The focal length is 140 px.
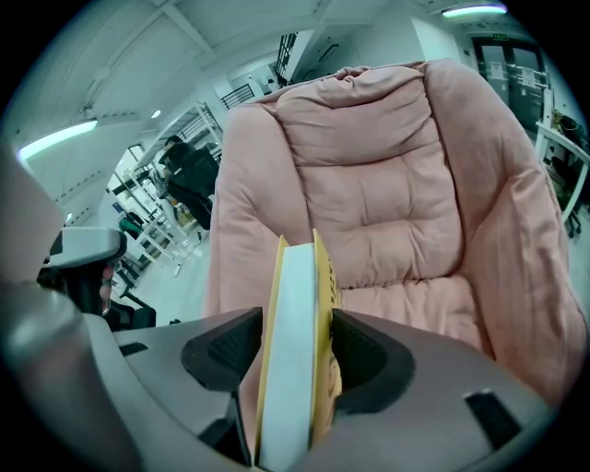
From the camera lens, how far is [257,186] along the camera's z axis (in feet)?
0.80

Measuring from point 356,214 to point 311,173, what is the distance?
133 millimetres

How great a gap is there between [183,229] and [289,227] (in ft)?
10.21

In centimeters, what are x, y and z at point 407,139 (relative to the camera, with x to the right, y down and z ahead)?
(23.5, -21.2, 20.3)

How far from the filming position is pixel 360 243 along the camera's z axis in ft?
0.96

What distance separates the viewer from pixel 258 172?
244 millimetres

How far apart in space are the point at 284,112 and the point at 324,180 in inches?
7.23

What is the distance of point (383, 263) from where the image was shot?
0.27 m

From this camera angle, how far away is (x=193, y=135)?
1764 millimetres

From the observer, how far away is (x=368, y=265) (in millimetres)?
285

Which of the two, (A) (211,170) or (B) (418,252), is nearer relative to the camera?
(B) (418,252)

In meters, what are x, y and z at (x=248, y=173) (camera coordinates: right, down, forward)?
(-0.087, -0.127, 0.239)

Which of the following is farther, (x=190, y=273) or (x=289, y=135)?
(x=190, y=273)

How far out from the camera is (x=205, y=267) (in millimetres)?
1425

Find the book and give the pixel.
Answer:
(293,333)

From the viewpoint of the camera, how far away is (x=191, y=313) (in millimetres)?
1023

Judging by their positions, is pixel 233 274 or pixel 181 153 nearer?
pixel 233 274

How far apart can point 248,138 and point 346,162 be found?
0.21 metres
